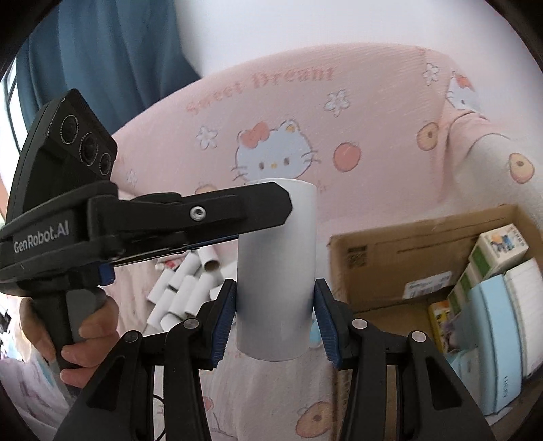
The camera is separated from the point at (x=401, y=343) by 0.063 metres.
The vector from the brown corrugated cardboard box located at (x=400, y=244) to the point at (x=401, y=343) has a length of 0.155 metres.
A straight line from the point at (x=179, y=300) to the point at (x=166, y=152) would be 0.374 metres long.
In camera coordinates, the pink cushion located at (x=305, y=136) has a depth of 0.446 metres.
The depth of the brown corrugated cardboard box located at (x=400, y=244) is 0.190 metres.
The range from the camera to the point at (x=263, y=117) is 0.423 metres.
